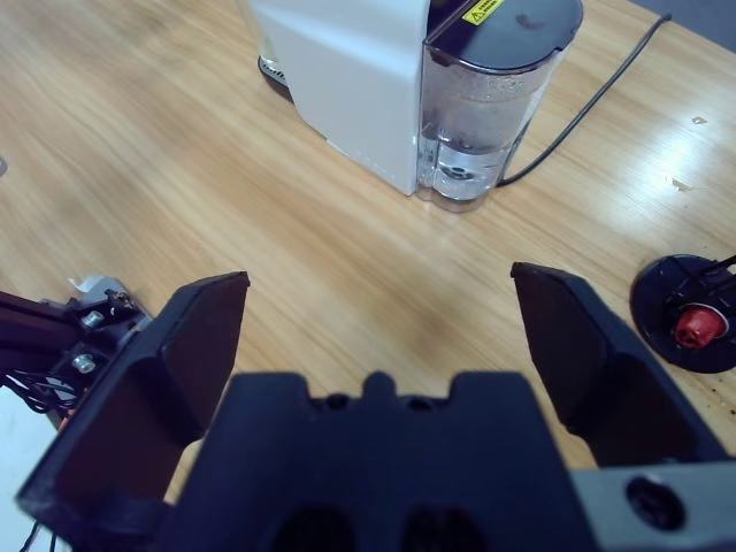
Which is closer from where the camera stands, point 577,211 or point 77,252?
point 577,211

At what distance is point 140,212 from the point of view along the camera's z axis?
38.9cm

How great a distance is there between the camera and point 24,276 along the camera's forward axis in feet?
1.23

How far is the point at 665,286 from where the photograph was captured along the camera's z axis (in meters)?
0.31

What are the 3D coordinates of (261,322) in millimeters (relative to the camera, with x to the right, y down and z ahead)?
(-115, 30, 338)

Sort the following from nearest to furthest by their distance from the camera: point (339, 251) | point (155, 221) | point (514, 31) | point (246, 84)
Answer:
point (514, 31) → point (339, 251) → point (155, 221) → point (246, 84)

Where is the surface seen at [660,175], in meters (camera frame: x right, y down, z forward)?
(0.299, -0.123, 0.356)

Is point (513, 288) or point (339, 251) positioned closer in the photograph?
point (513, 288)

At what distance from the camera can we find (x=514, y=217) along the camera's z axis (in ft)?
1.16

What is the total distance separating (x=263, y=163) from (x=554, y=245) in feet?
1.08

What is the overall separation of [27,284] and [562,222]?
1.920 ft

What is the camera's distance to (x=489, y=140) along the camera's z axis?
0.853 ft

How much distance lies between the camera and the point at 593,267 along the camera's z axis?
1.087 ft

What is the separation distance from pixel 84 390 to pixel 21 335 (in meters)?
0.08

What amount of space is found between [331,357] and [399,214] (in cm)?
16.4

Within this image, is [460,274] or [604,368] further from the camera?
[460,274]

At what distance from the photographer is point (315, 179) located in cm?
38.5

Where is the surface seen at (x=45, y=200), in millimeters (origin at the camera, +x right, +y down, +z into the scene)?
(-404, -111, 405)

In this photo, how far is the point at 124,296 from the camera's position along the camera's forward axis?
33.0cm

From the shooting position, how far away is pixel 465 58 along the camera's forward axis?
204 mm

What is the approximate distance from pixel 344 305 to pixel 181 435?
0.823 ft

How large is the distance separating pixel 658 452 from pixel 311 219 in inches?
13.69

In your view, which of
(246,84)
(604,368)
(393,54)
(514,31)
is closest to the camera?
(604,368)
